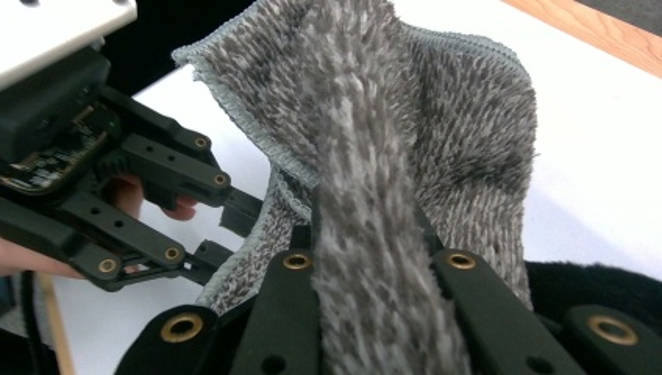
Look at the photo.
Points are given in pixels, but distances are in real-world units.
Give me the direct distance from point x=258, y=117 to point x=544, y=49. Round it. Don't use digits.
Thirty-one centimetres

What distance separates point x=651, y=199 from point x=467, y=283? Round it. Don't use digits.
Twenty-five centimetres

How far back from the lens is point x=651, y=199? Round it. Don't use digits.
Twenty-three centimetres

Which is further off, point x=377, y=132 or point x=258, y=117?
Point x=258, y=117

